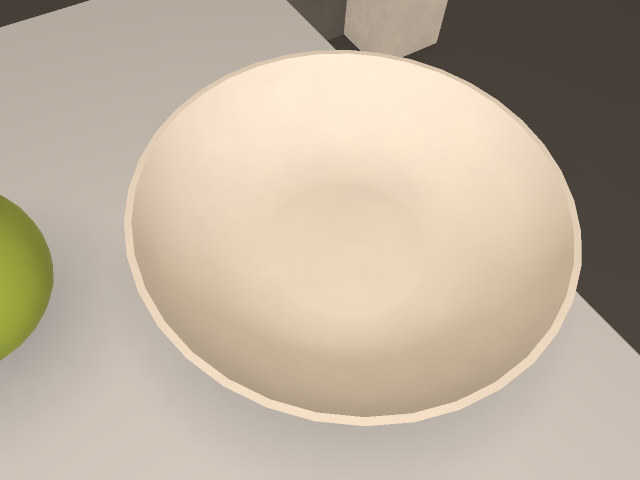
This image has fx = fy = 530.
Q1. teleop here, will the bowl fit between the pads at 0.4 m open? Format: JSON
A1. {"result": true}

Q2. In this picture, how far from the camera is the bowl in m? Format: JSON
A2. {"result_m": 0.268}

